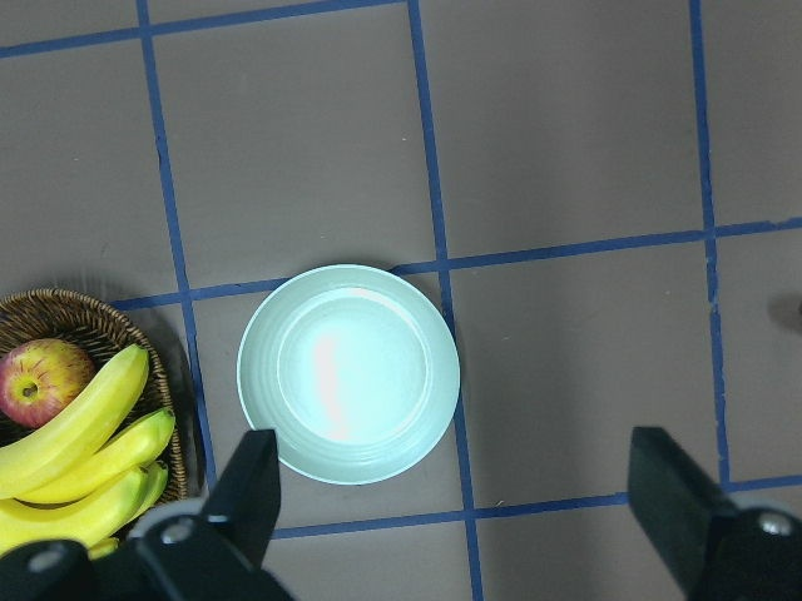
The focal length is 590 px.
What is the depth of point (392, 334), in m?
0.53
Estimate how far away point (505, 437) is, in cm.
54.1
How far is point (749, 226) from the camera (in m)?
0.52
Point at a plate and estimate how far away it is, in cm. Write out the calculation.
Position in the image: (348, 363)
Opposite edges: (274, 291), (423, 456)
Span in the image = sqrt((423 - 274)^2 + (456 - 291)^2) = 222 px
Physical span: about 19.6 cm
Distance from the camera = focal length * physical span / span in the image = 590 * 19.6 / 222 = 52.1 cm
